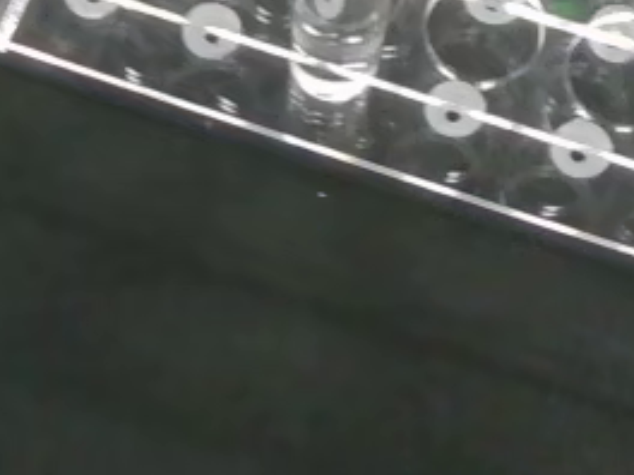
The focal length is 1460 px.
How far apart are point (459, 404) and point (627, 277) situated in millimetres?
39

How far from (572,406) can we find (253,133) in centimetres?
7.6

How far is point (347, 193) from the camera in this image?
26.9 cm

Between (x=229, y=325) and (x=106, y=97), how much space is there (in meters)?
0.05

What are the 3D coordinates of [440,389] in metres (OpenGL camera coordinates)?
(0.022, -0.027, -0.257)

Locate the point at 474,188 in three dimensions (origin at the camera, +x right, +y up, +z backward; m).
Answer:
(0.029, 0.009, -0.269)

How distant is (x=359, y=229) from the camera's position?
267 millimetres

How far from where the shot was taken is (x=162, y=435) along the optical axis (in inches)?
9.92

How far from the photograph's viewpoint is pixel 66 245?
263 mm

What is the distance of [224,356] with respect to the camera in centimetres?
25.7

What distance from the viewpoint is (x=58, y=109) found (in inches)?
10.70

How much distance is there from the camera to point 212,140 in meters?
0.27

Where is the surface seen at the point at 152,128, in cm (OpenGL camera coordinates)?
(-3.1, 2.0, -27.1)

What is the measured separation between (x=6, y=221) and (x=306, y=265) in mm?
55

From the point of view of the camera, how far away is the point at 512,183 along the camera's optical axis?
269 mm

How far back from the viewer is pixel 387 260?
0.870 ft

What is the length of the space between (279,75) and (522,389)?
0.07 meters

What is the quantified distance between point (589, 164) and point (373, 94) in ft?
0.14
